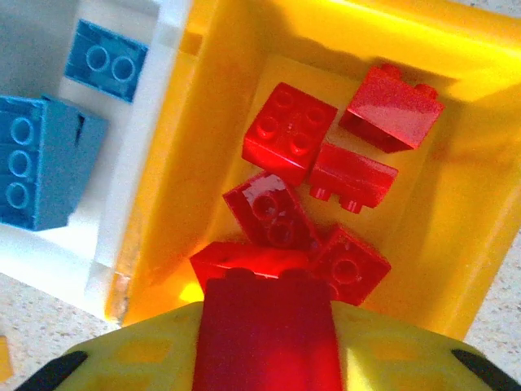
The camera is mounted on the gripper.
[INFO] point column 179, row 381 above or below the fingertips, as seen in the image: below
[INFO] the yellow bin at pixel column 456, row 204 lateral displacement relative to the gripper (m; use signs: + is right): 0.073
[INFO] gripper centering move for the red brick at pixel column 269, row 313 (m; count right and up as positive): 0.000, 0.015
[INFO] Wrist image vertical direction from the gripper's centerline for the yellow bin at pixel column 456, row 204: up
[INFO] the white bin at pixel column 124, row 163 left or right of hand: left
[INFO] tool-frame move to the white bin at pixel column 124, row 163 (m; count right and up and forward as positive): -0.051, 0.033, 0.040
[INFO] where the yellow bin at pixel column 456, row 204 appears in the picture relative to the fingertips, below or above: above
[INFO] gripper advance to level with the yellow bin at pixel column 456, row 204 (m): 0.039
